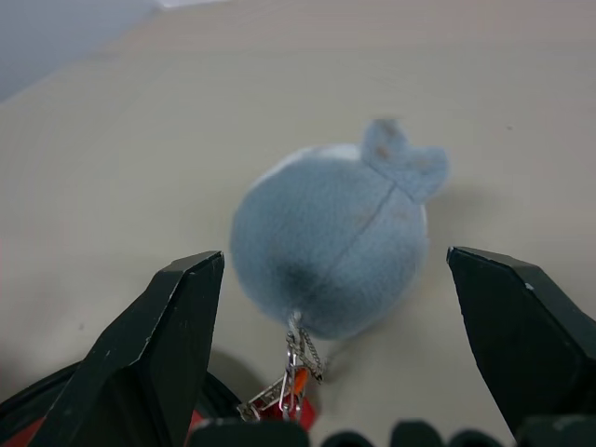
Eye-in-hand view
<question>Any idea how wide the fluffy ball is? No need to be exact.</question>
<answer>0.07 metres</answer>
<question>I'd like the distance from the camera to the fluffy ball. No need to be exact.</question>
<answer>0.12 metres</answer>
